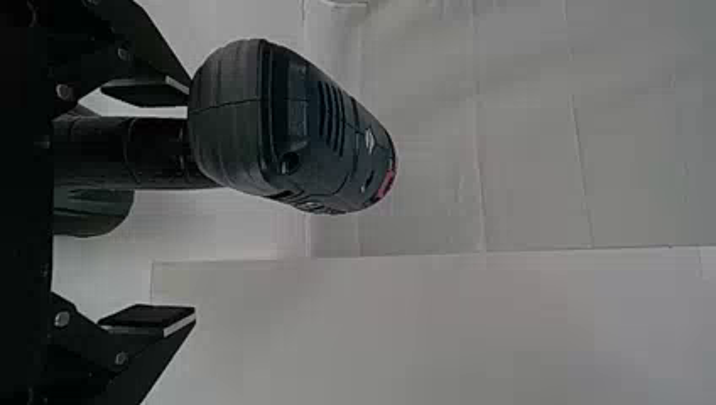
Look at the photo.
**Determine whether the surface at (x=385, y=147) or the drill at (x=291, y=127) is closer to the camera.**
the drill at (x=291, y=127)

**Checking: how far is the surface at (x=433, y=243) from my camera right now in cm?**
83.8 cm

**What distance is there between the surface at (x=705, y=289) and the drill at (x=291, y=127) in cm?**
29.2 cm

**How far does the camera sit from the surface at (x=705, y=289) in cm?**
23.7 cm

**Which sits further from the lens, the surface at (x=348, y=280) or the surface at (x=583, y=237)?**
the surface at (x=583, y=237)

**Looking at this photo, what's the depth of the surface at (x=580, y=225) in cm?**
82.2 cm

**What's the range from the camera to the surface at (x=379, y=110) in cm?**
89.3 cm

